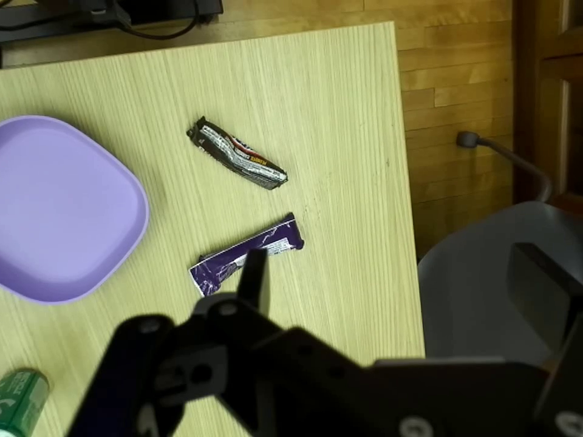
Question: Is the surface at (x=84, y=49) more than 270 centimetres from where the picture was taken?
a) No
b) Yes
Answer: a

